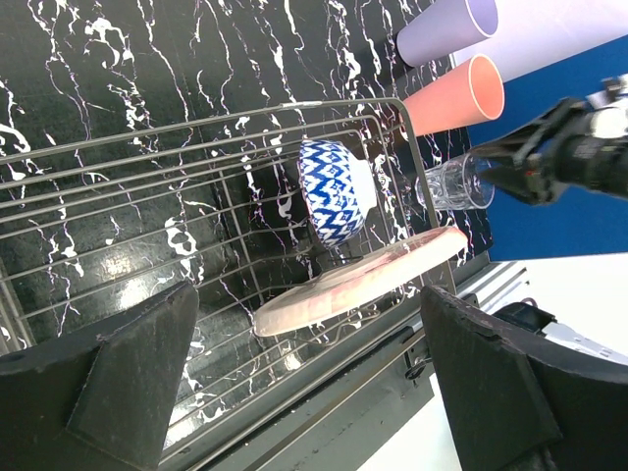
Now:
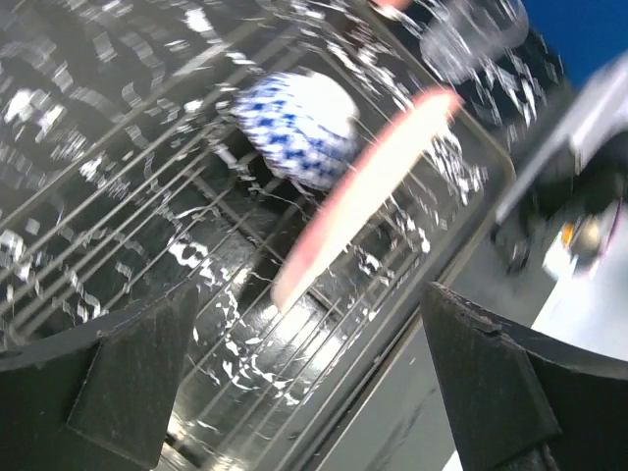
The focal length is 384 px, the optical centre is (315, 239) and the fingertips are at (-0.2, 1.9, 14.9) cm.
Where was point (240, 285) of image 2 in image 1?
[209, 288]
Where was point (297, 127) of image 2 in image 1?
[339, 192]
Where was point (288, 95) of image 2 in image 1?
[346, 167]
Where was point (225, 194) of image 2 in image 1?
[237, 207]
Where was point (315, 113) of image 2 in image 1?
[356, 189]
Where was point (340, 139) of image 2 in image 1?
[358, 216]
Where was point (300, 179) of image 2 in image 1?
[318, 230]
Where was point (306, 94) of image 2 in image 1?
[355, 173]
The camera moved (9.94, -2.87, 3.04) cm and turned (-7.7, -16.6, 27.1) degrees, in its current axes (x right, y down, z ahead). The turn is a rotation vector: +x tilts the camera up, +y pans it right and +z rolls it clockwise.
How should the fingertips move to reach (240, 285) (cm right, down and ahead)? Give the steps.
Match in image 1: (209, 288)
Lens distortion: small
With the camera's turn undone = (209, 288) rotated by (7.7, 16.6, -27.1) degrees = (340, 253)
Shift in x = 340 - 240 = 100 px
Pixels from centre = 340 - 315 = 25 px
Depth = (focal length * move right - pixels from centre * move ahead) / shift = (384 * 9.94 - 25 * 3.04) / 100 = (3816.96 - 76) / 100 = 3740.96 / 100 = 37.4 cm
Right of the camera = (x - centre x) * depth / focal length = (240 - 315) * 37.4 / 384 = -7.3 cm
Down from the camera = (y - centre y) * depth / focal length = (285 - 239) * 37.4 / 384 = 4.5 cm
From the fingertips = (right, down, depth) - fingertips = (-7.3, 4.5, 37.4) - (-0.2, 1.9, 14.9) = (-7.1, 2.6, 22.5) cm
Is that point where the fingertips would close? no
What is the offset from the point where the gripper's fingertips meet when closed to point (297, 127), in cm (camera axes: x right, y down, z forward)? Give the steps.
Match in image 1: (339, 192)
Lens distortion: small
With the camera's turn undone = (339, 192) rotated by (7.7, 16.6, -27.1) degrees = (414, 102)
Shift in x = 414 - 297 = 117 px
Pixels from centre = 414 - 315 = 99 px
Depth = (focal length * move right - pixels from centre * move ahead) / shift = (384 * 9.94 - 99 * 3.04) / 117 = (3816.96 - 300.96) / 117 = 3516 / 117 = 30.1 cm
Right of the camera = (x - centre x) * depth / focal length = (297 - 315) * 30.1 / 384 = -1.4 cm
Down from the camera = (y - centre y) * depth / focal length = (127 - 239) * 30.1 / 384 = -8.8 cm
From the fingertips = (right, down, depth) - fingertips = (-1.4, -8.8, 30.1) - (-0.2, 1.9, 14.9) = (-1.2, -10.7, 15.2) cm
Is that point where the fingertips would close? no
